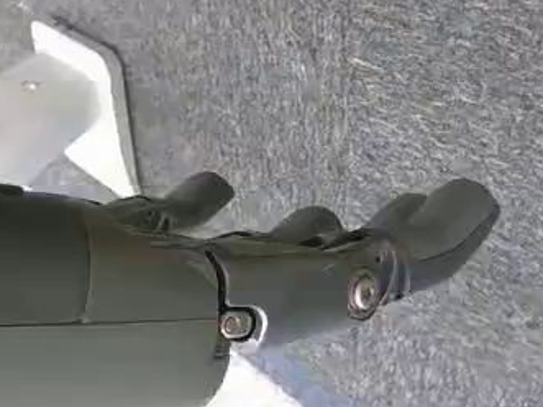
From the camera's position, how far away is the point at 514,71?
65.4 centimetres

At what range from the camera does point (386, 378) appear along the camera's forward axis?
1.004 meters

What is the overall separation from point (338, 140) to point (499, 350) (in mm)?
309

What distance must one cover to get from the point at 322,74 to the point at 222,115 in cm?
22.8

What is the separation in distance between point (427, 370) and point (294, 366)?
0.285 metres

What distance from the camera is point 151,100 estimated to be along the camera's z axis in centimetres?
114.6

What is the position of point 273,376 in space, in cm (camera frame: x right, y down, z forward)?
(0.4, 28.8, 122.5)

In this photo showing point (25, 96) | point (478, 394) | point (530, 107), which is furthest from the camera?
point (25, 96)

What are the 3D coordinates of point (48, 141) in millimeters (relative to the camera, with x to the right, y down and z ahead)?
(-384, -108, 1233)

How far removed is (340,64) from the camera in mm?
815

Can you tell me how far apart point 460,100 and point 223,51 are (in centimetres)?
37.2

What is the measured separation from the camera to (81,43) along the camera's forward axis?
1210mm

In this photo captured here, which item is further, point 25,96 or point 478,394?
point 25,96

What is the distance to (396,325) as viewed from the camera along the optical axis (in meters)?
0.938

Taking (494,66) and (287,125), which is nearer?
(494,66)

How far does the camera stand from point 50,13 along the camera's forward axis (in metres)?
1.282

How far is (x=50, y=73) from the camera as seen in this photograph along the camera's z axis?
4.190 ft

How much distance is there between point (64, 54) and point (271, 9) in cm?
55.3

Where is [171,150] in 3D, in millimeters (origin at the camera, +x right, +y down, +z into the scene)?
(-163, -89, 1163)

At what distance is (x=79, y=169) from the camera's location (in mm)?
1399

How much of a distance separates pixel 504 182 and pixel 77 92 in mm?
795

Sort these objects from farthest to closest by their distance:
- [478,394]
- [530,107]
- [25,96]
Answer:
[25,96], [478,394], [530,107]
